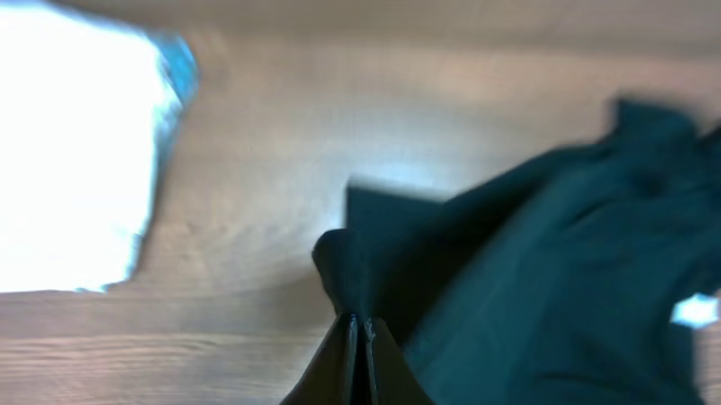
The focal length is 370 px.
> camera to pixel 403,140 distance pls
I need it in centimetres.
Around 47.7 cm.
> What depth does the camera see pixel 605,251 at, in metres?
Around 0.467 m.
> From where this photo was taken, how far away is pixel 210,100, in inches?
Around 18.1 in.
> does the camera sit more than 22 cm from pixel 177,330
Yes.
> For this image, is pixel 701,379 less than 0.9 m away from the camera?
Yes.
